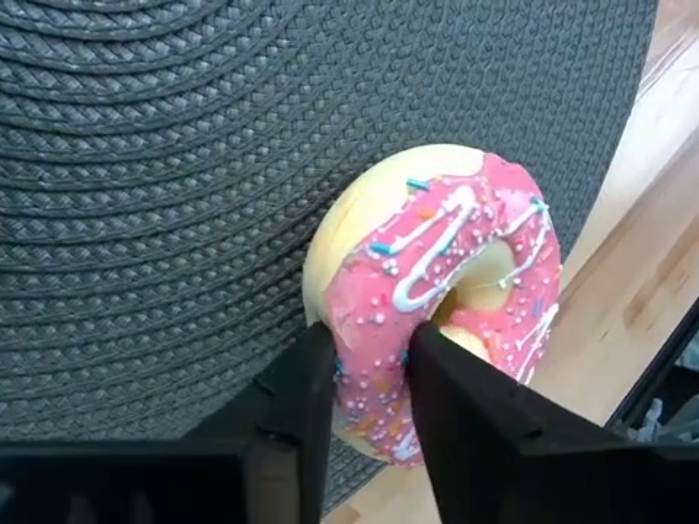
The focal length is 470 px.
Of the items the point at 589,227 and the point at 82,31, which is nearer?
the point at 82,31

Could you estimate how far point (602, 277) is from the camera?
0.19 metres

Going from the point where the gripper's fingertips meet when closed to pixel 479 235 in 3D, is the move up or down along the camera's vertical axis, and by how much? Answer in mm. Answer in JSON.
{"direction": "up", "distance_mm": 26}

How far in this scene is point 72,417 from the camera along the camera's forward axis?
0.310 feet

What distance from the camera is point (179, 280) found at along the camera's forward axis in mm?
99

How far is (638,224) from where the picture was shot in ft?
0.66

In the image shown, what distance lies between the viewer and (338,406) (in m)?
0.10

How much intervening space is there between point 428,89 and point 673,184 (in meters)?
0.15

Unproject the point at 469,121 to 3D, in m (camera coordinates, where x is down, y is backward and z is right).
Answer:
(-0.040, -0.134, 0.034)

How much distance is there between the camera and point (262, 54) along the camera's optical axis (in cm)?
9.7

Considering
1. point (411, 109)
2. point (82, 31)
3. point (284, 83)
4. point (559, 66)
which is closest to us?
point (82, 31)

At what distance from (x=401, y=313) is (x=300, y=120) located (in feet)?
0.16

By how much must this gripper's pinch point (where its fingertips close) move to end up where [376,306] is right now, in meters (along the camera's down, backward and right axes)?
(-0.012, 0.018, -0.001)

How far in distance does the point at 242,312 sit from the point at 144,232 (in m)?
0.03

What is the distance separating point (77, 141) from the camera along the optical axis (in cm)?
8.3

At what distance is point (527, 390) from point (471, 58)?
3.71 inches

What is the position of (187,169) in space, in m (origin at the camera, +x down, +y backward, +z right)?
(-0.019, -0.094, -0.033)

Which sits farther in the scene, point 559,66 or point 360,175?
point 559,66

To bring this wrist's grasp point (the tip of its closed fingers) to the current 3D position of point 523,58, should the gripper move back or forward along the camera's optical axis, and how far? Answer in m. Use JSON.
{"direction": "forward", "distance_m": 0.031}

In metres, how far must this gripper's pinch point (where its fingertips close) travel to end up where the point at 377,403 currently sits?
0.01

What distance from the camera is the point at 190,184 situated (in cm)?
9.5

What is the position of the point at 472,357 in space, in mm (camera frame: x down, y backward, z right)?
(17, -85, 22)

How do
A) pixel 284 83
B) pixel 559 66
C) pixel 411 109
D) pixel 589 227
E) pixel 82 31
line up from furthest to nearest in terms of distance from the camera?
pixel 589 227, pixel 559 66, pixel 411 109, pixel 284 83, pixel 82 31

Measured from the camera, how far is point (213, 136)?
0.312 ft

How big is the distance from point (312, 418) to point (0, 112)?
72mm

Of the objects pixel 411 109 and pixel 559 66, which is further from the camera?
pixel 559 66

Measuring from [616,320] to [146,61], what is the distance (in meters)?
0.21
